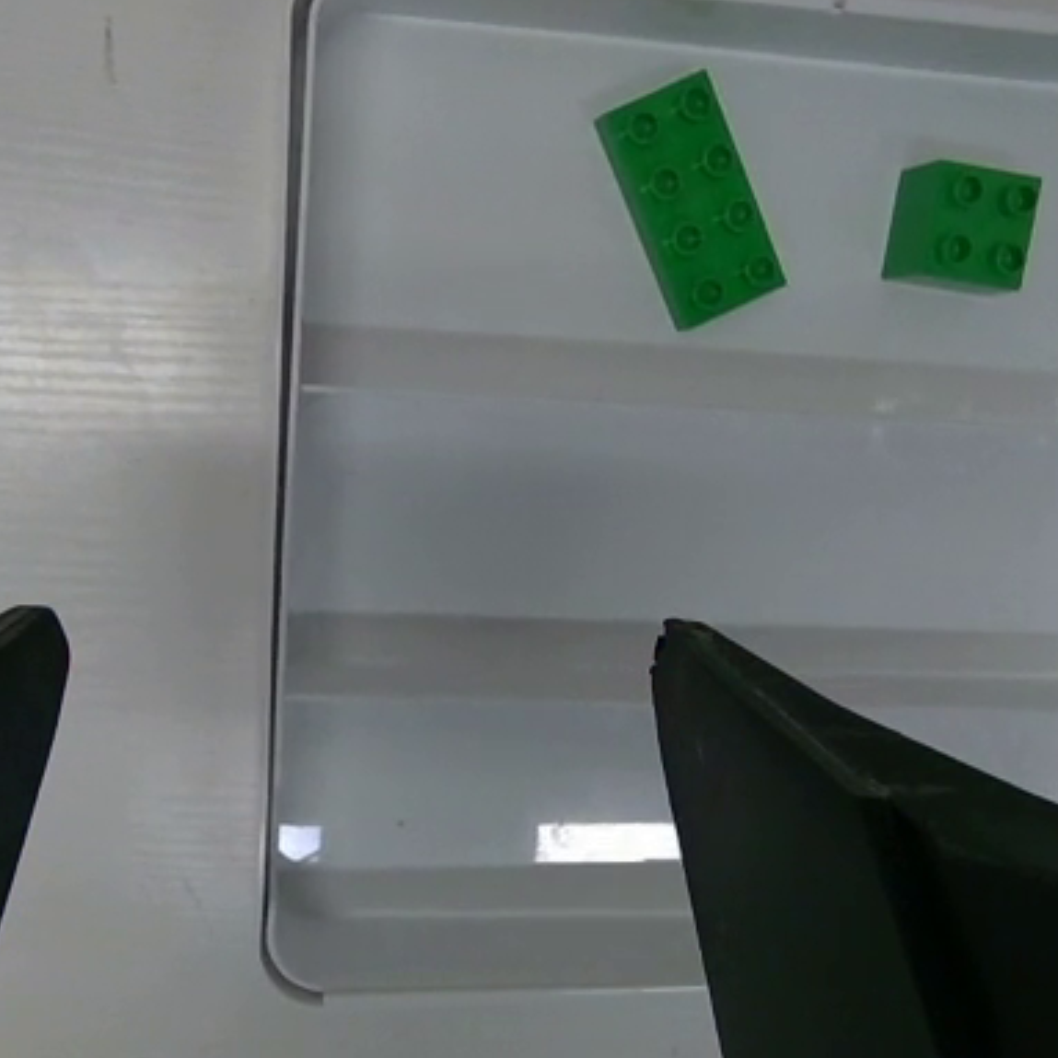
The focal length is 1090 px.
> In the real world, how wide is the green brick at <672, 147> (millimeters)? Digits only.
34
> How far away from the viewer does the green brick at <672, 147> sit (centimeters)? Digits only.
29
